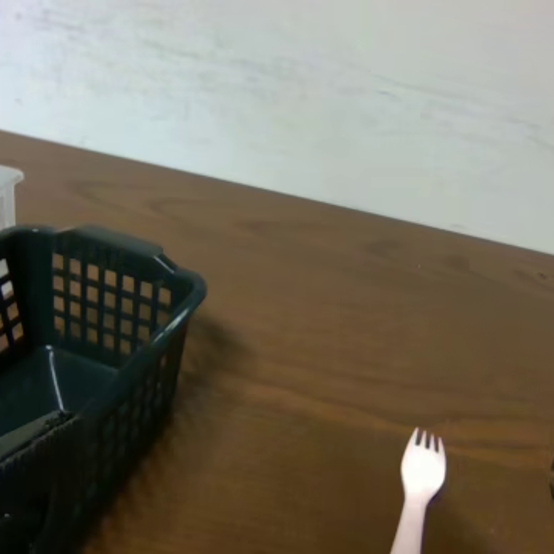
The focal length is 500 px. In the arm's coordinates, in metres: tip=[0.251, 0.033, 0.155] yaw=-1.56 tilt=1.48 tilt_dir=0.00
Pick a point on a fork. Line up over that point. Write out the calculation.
Fork: at (422, 460)
Where the gripper would land: below the picture
Gap right in the picture: about 0.082 m
Gap up in the picture: about 0.142 m
Picture right, in the arm's axes = (cos(yaw), sin(yaw)) = (cos(-1.56), sin(-1.56)) = (0.011, -1.000)
Picture up, in the arm's axes = (-sin(yaw), cos(yaw)) = (1.000, 0.011)
Move = gap right * picture right + gap up * picture up = 0.082 * (0.011, -1.000) + 0.142 * (1.000, 0.011) = (0.143, -0.080) m
New position = tip + move = (0.251, 0.033) + (0.143, -0.080) = (0.394, -0.047) m
Distance to move = sqrt(0.143^2 + (-0.080)^2) = 0.164 m
Lined up already (within 0.02 m)? 0.164 >= 0.02, so no
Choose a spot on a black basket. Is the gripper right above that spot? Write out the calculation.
Black basket: at (122, 293)
Where the gripper would land: below the picture
Gap right in the picture: about -0.108 m
Gap up in the picture: about 0.188 m
Picture right, in the arm's axes = (cos(yaw), sin(yaw)) = (cos(-1.56), sin(-1.56)) = (0.011, -1.000)
Picture up, in the arm's axes = (-sin(yaw), cos(yaw)) = (1.000, 0.011)
Move = gap right * picture right + gap up * picture up = -0.108 * (0.011, -1.000) + 0.188 * (1.000, 0.011) = (0.187, 0.110) m
New position = tip + move = (0.251, 0.033) + (0.187, 0.110) = (0.438, 0.143) m
Distance to move = sqrt(0.187^2 + 0.110^2) = 0.217 m
Lined up (within 0.02 m)? 0.217 >= 0.02, so no
